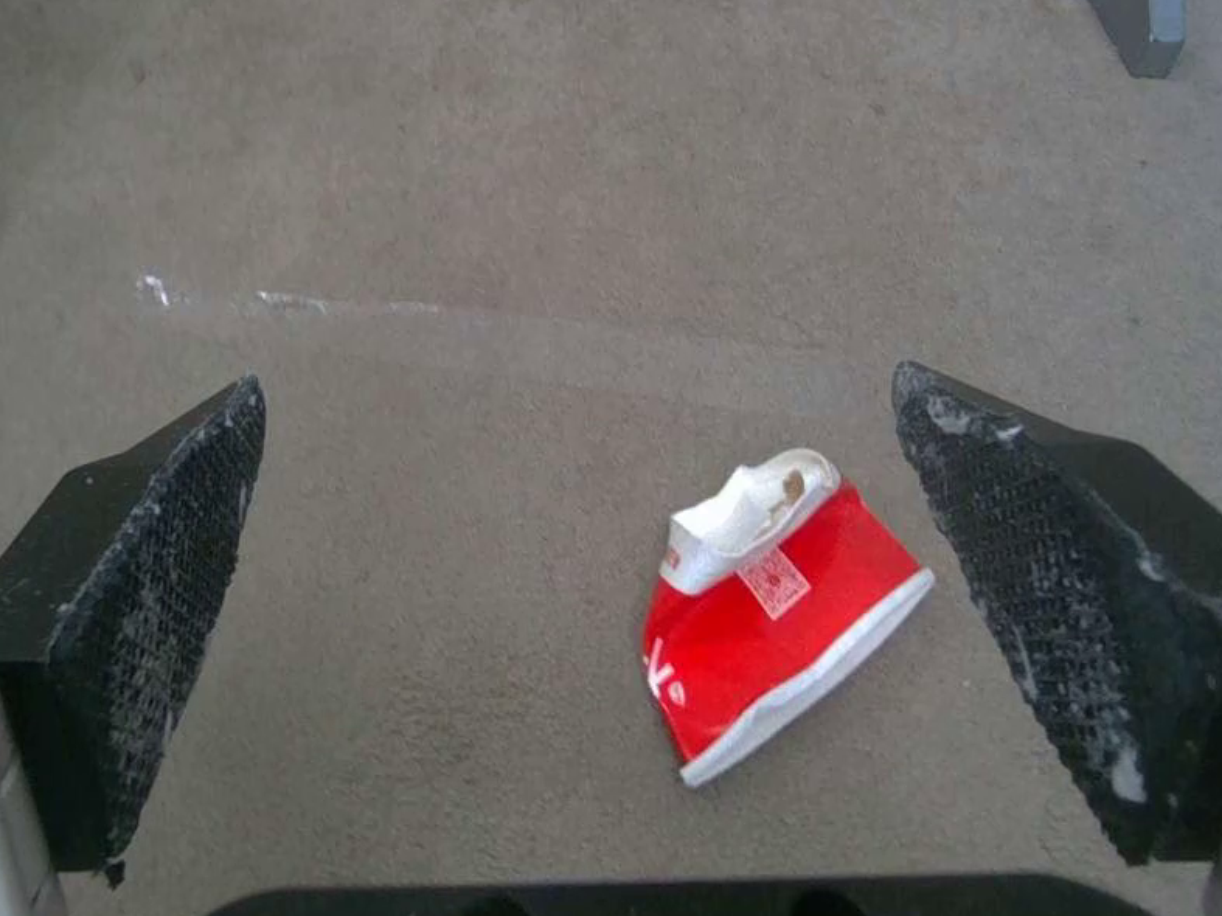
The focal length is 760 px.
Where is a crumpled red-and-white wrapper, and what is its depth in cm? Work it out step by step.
Location: (774, 626)
Edges: (648, 685), (870, 511)
Span in pixels = √((870 - 648)² + (685 - 511)²) = 282 px
Actual span ≈ 14.6 cm
Distance from the camera = focal length × actual span / span in pixels = 760 × 14.6 / 282 = 39.3 cm
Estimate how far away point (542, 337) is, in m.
0.509
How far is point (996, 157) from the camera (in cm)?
60.2
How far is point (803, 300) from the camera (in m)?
0.524
